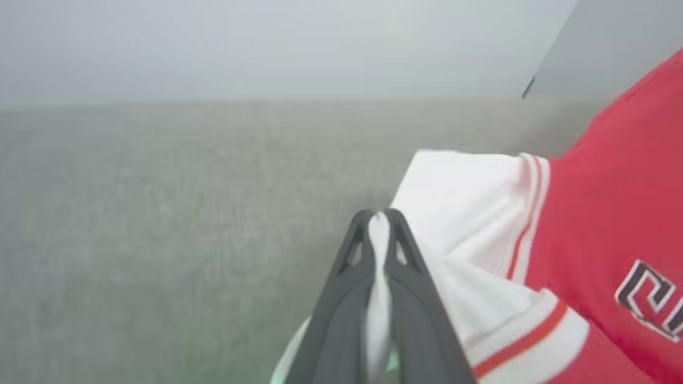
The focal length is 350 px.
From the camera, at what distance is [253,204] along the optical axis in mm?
191

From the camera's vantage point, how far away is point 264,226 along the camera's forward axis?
0.598 ft

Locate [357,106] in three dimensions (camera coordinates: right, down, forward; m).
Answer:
(0.013, -0.068, 0.268)

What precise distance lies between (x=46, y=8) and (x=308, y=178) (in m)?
0.35

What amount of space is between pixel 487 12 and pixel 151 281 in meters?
0.49

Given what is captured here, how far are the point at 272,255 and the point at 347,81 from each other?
368 mm

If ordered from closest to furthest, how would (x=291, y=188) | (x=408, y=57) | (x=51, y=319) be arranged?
1. (x=51, y=319)
2. (x=291, y=188)
3. (x=408, y=57)

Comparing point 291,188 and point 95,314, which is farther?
point 291,188

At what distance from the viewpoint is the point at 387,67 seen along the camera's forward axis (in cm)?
48.1

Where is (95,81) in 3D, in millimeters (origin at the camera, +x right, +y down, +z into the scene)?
(-282, -127, 414)

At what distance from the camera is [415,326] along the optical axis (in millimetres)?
66

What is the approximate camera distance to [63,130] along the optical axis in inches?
8.59

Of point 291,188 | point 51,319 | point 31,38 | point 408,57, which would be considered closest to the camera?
point 51,319

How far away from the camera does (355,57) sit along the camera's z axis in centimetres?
45.9

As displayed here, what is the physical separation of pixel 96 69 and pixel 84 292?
0.35 m

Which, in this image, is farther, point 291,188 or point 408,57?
point 408,57

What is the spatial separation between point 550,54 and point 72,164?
62.6 centimetres

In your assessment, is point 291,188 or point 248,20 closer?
point 291,188

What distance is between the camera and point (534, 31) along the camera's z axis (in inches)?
19.00

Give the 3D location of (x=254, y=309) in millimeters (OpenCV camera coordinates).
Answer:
(-36, 49, 155)

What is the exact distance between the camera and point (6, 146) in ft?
0.67

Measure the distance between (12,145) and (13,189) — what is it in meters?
0.04

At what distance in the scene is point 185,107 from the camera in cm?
24.6
